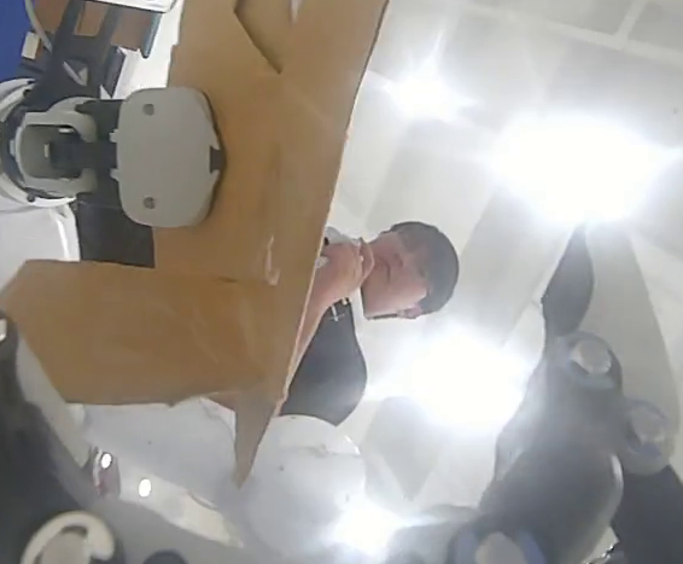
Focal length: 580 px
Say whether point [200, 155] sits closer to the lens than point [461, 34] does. Yes.
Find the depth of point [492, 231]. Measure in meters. Looks like 6.12 metres.
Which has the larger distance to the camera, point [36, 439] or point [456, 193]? The more distant is point [456, 193].
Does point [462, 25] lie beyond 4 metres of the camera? Yes.
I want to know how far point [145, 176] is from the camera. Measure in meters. Maybe 0.23 metres.
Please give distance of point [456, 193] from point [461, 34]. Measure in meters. approx 1.91 metres
